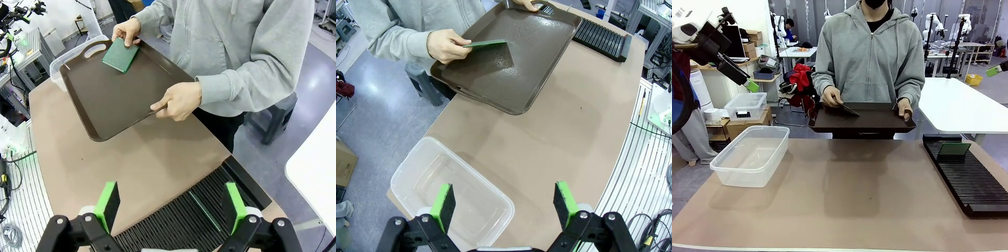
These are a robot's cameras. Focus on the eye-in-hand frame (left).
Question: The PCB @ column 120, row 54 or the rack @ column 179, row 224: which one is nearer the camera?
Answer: The rack.

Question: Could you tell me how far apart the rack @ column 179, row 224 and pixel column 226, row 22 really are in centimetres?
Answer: 52.8 cm.

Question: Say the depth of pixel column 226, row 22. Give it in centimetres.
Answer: 41.7 cm.

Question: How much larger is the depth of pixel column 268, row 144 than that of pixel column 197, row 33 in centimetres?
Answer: 96.8 cm.

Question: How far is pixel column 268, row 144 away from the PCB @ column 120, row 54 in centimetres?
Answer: 136.2 cm.

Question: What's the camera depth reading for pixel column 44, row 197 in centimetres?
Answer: 70.2 cm.

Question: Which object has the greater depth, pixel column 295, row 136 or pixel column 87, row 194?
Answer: Pixel column 295, row 136.

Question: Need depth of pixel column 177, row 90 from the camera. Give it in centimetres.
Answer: 43.5 cm.

